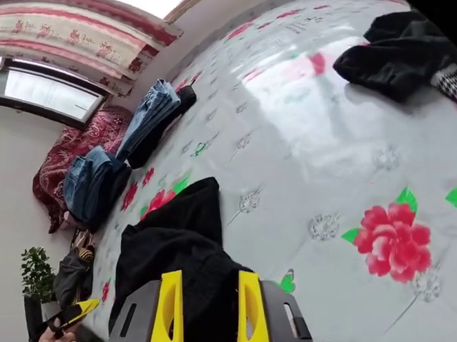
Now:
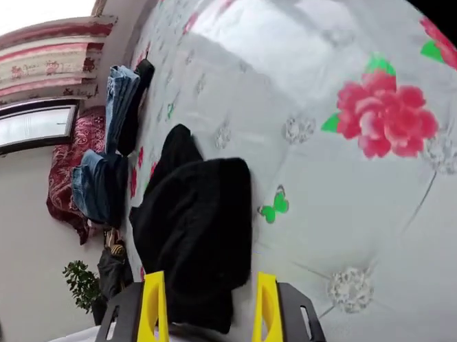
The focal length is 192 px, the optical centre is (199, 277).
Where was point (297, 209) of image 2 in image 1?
[301, 293]
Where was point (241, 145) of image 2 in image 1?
[265, 218]
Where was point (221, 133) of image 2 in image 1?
[249, 198]
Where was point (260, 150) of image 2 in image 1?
[282, 229]
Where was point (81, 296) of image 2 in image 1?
[30, 286]
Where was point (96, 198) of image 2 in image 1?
[87, 196]
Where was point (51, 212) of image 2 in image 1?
[34, 188]
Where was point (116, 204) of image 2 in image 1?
[102, 209]
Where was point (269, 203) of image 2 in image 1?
[276, 280]
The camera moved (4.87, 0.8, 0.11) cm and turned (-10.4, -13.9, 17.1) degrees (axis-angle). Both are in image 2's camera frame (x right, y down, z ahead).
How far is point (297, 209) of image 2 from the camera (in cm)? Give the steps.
Match in image 1: (301, 293)
Lens distortion: too large to triangulate
Estimated depth ≈ 13.0 cm
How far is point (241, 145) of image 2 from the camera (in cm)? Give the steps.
Match in image 1: (265, 218)
Lens distortion: too large to triangulate
Estimated depth ≈ 16.8 cm
